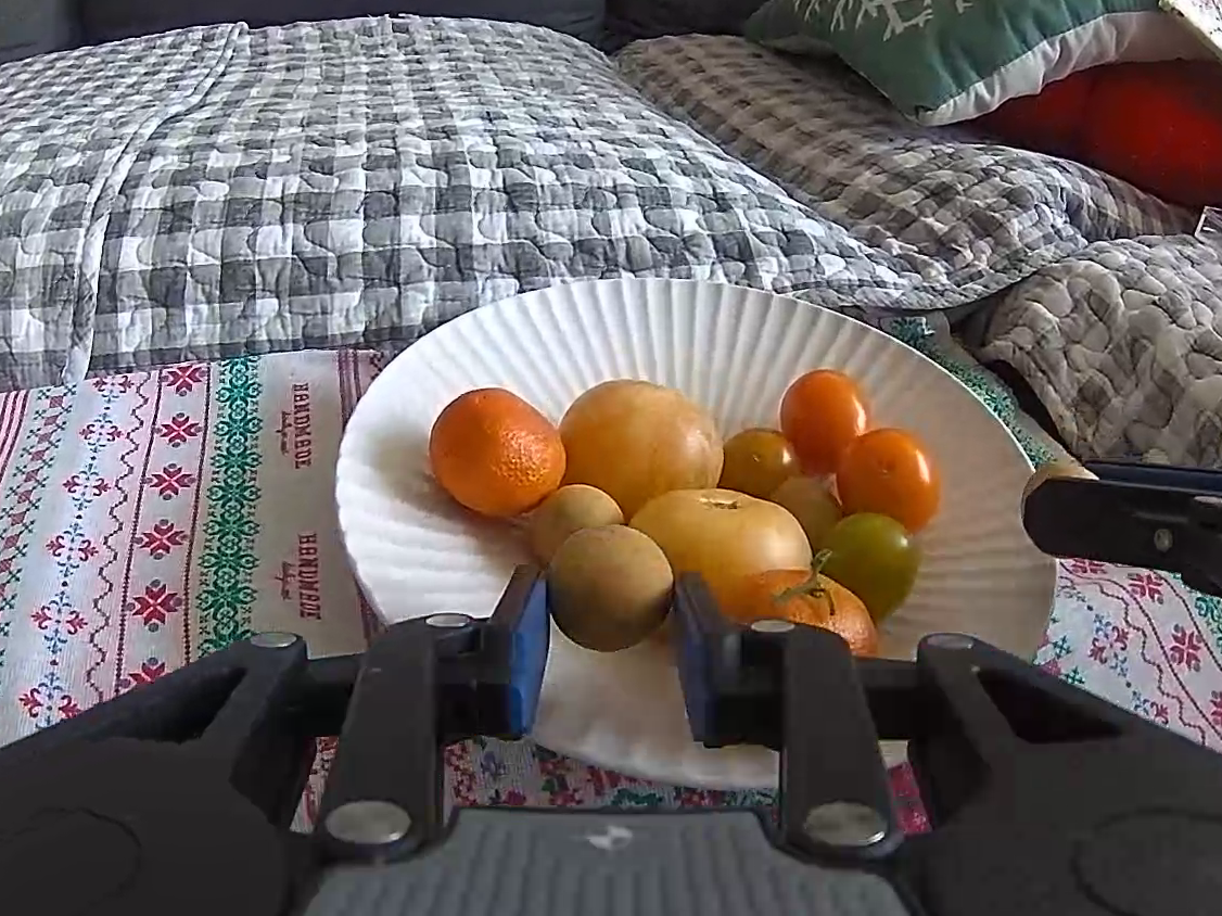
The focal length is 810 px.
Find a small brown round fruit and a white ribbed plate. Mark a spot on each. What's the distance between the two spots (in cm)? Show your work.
Small brown round fruit: pixel (612, 586), depth ≈ 15.1 cm
White ribbed plate: pixel (697, 342), depth ≈ 30.7 cm
Gap in the image plane ≈ 6.6 cm
Depth gap = 30.7 − 15.1 = 15.6 cm
Total distance = √(gap in the image plane² + depth gap²) = √(6.6² + 15.6²) = 16.9 cm
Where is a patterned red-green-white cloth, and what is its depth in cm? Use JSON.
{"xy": [36, 507], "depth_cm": 22.6}
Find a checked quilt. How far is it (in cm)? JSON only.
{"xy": [253, 180], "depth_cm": 32.8}
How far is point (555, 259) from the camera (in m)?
0.34
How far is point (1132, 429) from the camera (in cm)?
30.5
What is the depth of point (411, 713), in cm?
8.1
